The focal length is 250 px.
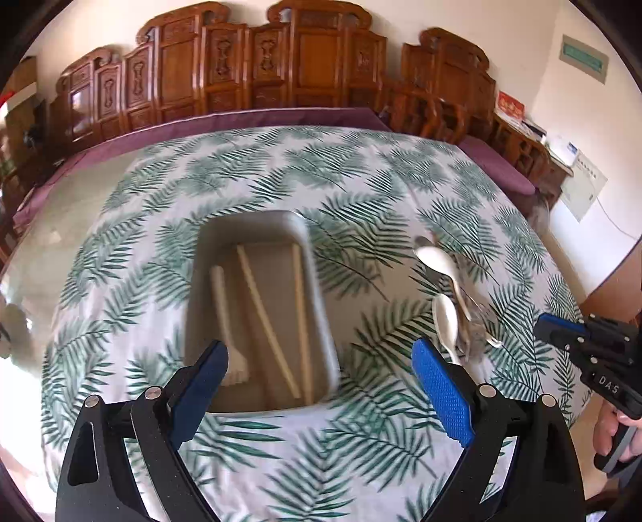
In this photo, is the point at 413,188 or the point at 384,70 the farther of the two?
the point at 384,70

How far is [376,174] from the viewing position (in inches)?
17.73

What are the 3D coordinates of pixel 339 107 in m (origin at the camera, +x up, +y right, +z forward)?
(0.849, 0.095, 1.055)

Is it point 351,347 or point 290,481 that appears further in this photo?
point 351,347

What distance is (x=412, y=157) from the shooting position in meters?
0.53

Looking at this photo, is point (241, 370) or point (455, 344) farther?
point (455, 344)

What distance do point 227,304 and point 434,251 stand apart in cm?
26.2

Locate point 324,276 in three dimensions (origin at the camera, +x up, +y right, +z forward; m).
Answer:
(-0.003, 0.004, 0.294)

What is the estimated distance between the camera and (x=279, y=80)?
91.9 cm

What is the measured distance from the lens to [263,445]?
177 mm

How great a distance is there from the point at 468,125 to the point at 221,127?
95.6cm

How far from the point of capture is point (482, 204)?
450 millimetres

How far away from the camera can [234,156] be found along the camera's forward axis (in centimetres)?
45.2

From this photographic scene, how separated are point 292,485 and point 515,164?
5.389 ft

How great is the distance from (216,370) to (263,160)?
17.34 inches

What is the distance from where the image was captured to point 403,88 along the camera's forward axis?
2.575 ft

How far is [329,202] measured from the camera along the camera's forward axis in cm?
37.9

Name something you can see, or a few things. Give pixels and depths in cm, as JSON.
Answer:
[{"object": "white fork", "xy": [225, 305], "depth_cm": 25.1}, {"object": "grey tray", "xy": [275, 294], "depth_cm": 26.9}]
